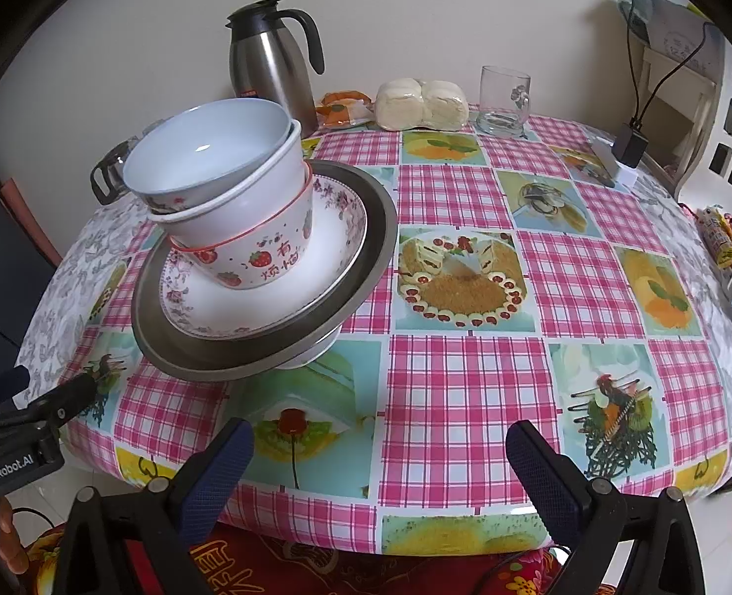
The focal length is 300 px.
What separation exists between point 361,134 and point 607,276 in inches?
15.61

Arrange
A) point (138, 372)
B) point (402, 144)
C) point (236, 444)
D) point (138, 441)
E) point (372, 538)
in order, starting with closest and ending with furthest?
point (236, 444) < point (372, 538) < point (138, 441) < point (138, 372) < point (402, 144)

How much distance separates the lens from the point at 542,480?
6.6 centimetres

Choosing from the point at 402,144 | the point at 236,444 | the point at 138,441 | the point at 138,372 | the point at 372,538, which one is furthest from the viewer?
the point at 402,144

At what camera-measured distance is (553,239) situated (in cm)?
26.7

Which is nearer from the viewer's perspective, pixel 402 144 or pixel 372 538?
pixel 372 538

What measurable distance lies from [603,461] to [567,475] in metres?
0.153

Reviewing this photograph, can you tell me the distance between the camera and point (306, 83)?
0.411 metres

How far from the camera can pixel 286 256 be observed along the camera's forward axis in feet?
0.667

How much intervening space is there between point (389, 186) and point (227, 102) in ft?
0.681

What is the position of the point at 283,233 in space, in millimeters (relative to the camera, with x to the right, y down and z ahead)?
(-52, -41, 185)

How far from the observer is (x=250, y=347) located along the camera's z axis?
168 millimetres

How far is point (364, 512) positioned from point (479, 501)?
0.071 m

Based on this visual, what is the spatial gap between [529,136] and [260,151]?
0.458 m

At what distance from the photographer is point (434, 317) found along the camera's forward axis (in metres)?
0.230

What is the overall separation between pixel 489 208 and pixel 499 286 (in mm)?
110

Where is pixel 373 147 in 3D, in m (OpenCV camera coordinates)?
(0.009, -0.217, 0.401)

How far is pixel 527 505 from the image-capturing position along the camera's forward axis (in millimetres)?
136

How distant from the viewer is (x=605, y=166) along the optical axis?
0.359m

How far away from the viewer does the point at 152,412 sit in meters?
0.198

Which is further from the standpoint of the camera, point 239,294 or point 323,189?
point 323,189

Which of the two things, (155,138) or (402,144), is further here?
(402,144)

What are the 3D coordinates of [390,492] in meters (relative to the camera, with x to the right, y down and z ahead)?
(0.014, 0.116, 0.155)
